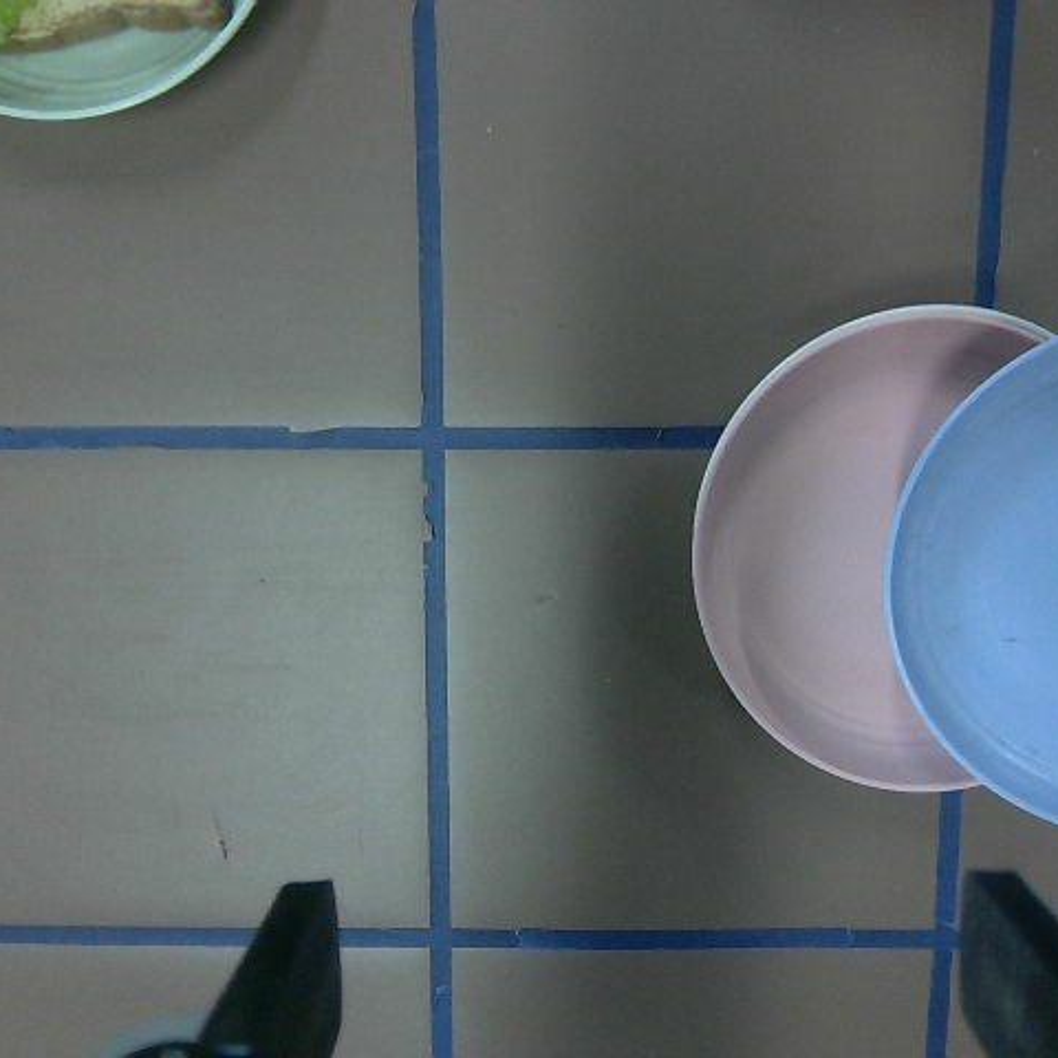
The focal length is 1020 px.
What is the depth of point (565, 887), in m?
0.491
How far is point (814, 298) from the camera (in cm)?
44.8
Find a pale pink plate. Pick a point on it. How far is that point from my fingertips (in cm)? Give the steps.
Where the fingertips would meet: at (642, 899), depth ≈ 16.0 cm
Pale pink plate: at (814, 457), depth ≈ 45.1 cm
Forward = object depth - fingertip depth = 45.1 - 16.0 = 29.1 cm
Right of the fingertips ≈ 9.8 cm
Down from the fingertips ≈ -9.1 cm
Total distance = √(forward² + right² + down²) = √(29.1² + 9.8² + (-9.1)²) = 32.0 cm
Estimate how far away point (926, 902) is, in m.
0.490
